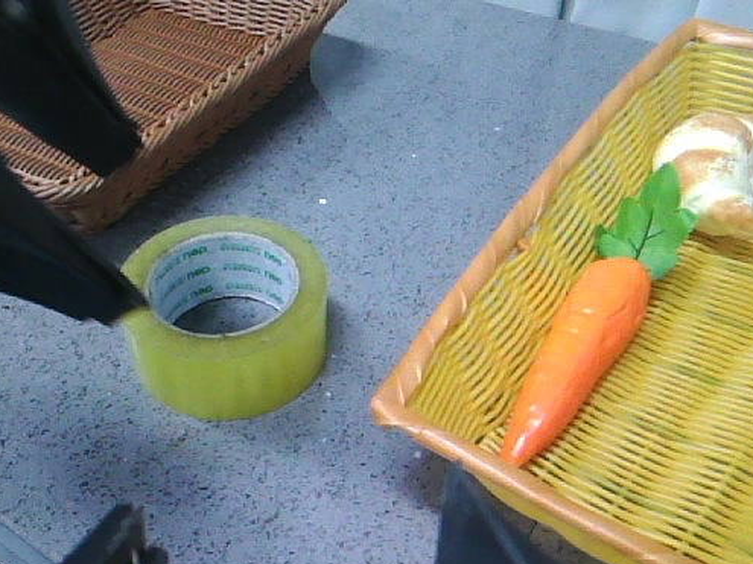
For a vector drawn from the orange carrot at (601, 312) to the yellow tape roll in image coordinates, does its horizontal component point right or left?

left

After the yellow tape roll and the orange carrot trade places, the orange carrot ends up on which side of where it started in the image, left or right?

left

